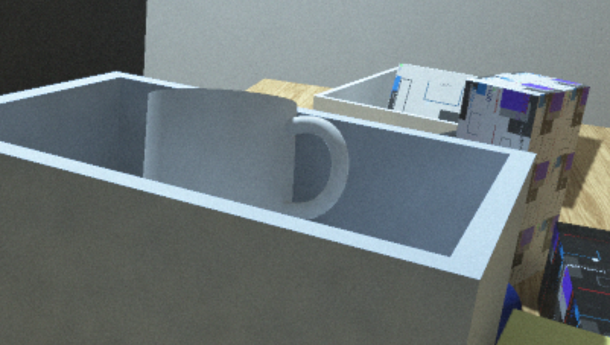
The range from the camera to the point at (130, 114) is 52.9 centimeters.
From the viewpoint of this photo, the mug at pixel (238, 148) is 39.6 centimeters away.
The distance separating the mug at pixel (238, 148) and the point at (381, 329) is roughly 15.0 centimeters.
